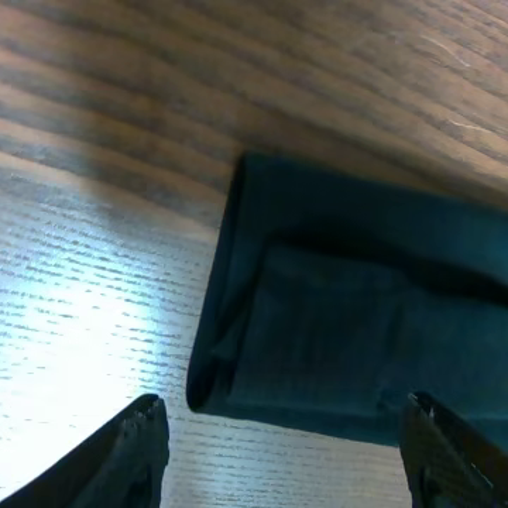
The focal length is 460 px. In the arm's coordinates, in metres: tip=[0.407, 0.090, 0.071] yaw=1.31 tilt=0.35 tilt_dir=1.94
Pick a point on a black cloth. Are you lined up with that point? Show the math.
Black cloth: at (390, 291)
Going straight down, the gripper lands at: (225, 301)
Error right in the picture ≈ 0.062 m
Error up in the picture ≈ -0.001 m
Picture right, in the arm's axes = (cos(yaw), sin(yaw)) = (cos(1.31), sin(1.31)) = (0.258, 0.966)
Picture up, in the arm's axes = (-sin(yaw), cos(yaw)) = (-0.966, 0.258)
Move = error right · picture right + error up · picture up = 0.062 · (0.258, 0.966) + (-0.001) · (-0.966, 0.258) = (0.017, 0.060) m
Goal = tip + move = (0.407, 0.090) + (0.017, 0.060) = (0.424, 0.150) m
Distance to move = √(0.017² + 0.060²) = 0.062 m
Lined up (within 0.02 m)? 0.062 ≥ 0.02, so no
